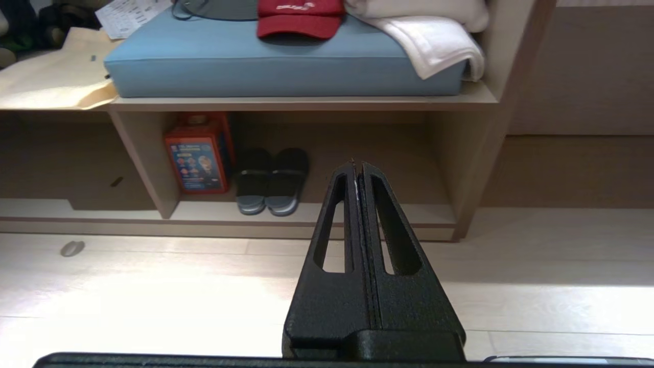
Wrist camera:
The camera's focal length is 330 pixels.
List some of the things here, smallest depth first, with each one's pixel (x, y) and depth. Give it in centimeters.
- white blanket: [433, 45], 60.6 cm
- blue cushion: [167, 56], 63.8 cm
- red box: [200, 148], 87.5 cm
- black slide sandal: [290, 172], 98.8 cm
- black slide sandal: [255, 165], 100.9 cm

